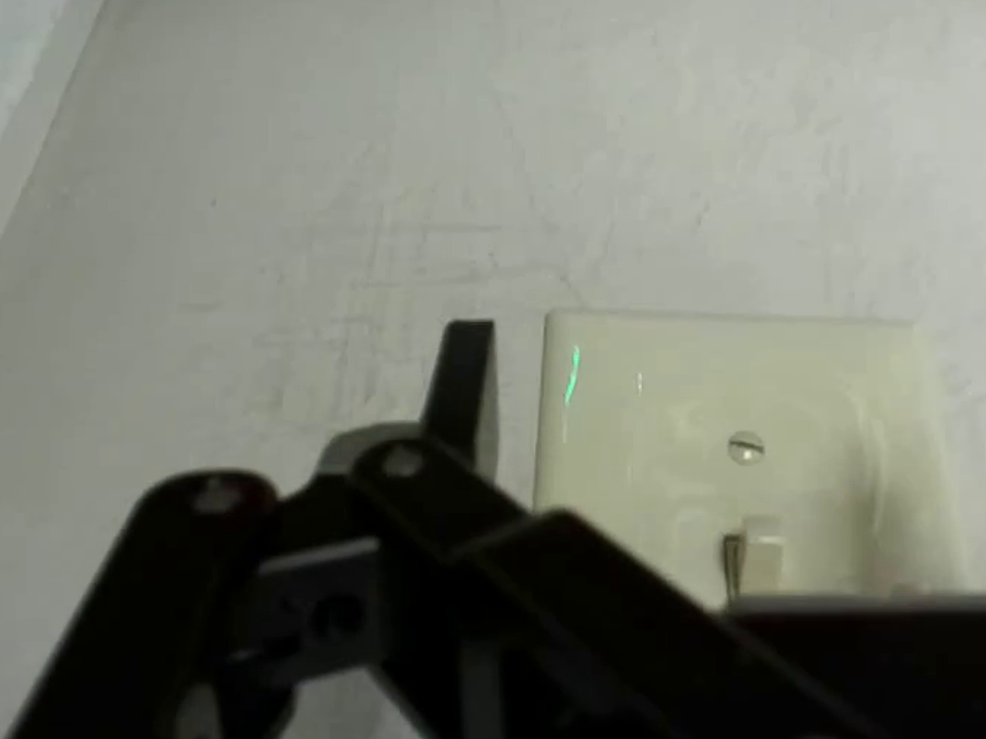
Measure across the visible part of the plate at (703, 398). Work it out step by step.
True size ≈ 7.9 cm
Edges: (536, 454), (948, 468)
Size in the image = √((948 − 536)² + (468 − 454)²) = 412 px
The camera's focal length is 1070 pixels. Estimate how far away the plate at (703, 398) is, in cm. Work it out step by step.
Depth = focal length × true size / size in the image = 1070 × 7.9 / 412 = 20.5 cm
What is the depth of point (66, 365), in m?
0.218
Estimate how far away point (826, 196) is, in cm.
24.8
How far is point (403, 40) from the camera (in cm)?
27.6
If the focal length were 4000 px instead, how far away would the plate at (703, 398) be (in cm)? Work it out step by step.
Depth = focal length × true size / size in the image = 4000 × 7.9 / 412 = 76.7 cm
